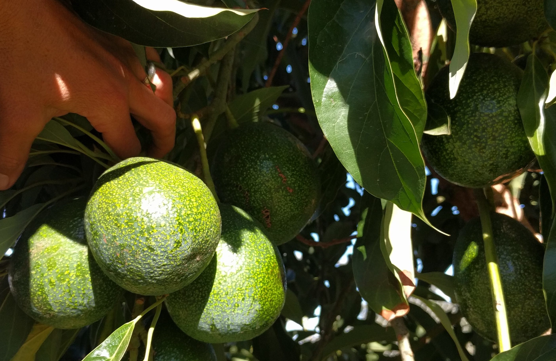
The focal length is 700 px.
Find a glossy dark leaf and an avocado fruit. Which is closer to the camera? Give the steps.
Glossy dark leaf: pixel (374, 264), depth ~ 55.2 cm
Avocado fruit: pixel (151, 225), depth ~ 41.9 cm
Comparison: 41.9 < 55.2
Closer to the camera: avocado fruit
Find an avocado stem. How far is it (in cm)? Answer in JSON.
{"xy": [493, 273], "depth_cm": 48.1}
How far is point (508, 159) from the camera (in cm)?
48.0
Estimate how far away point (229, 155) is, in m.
0.551
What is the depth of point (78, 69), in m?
0.452
